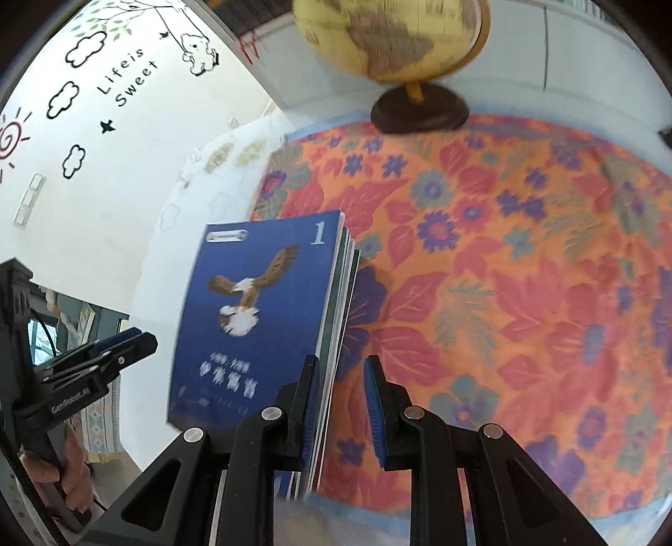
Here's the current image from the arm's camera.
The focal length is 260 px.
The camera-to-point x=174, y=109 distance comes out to 102 centimeters.
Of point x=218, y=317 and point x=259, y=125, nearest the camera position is point x=218, y=317.
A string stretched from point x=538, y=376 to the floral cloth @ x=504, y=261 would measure 9 centimeters.
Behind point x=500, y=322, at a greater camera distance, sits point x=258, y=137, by 22 centimeters.
